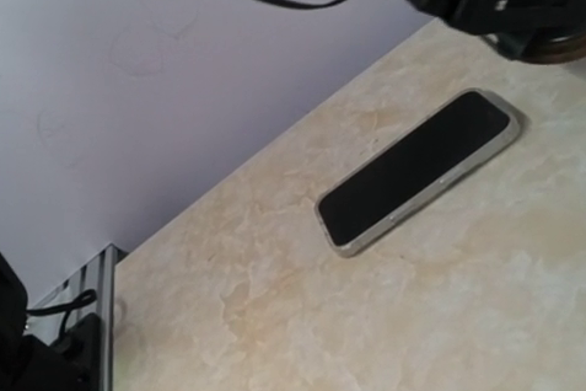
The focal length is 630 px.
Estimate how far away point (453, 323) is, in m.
0.333
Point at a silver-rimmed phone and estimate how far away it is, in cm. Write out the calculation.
Position in the image: (418, 172)
Edge pixels: (326, 234), (507, 103)
Span in the image = sqrt((507 - 326)^2 + (234 - 103)^2) = 223 px
Physical span: about 15.7 cm
Distance from the camera = focal length * physical span / span in the image = 630 * 15.7 / 223 = 44.4 cm
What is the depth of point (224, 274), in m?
0.509
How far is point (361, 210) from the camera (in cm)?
43.1
